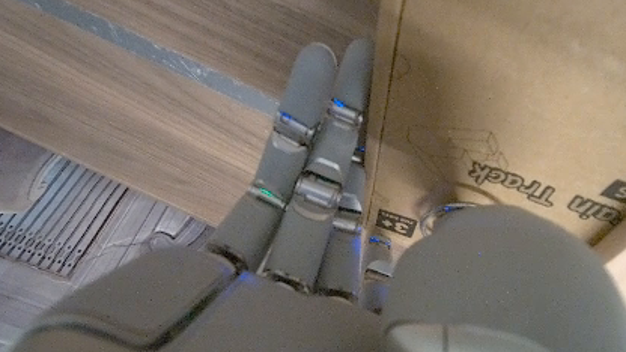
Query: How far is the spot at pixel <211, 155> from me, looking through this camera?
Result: Around 0.277 m.
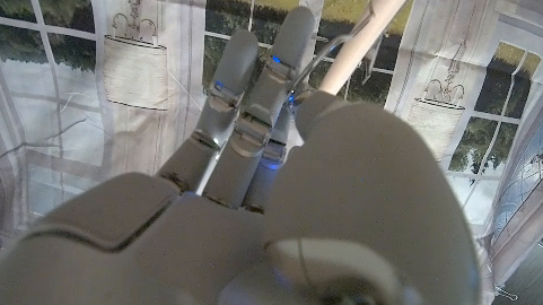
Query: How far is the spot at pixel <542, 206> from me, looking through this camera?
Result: Around 0.702 m.
